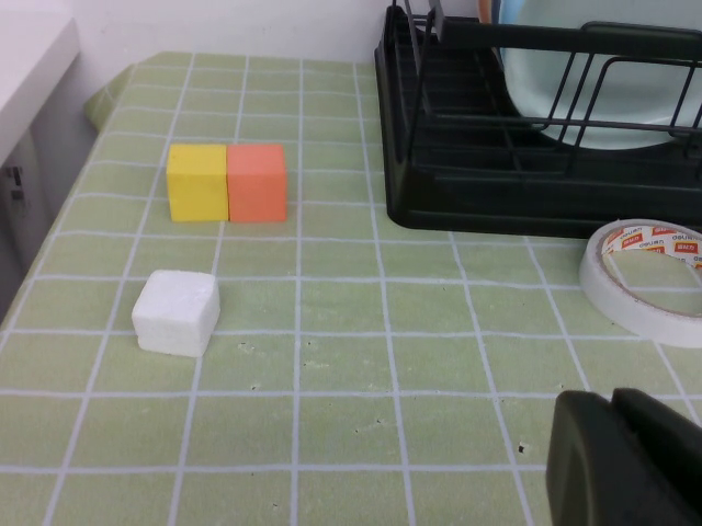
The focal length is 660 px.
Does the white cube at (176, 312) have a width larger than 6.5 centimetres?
No.

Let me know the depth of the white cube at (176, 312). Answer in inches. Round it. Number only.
13

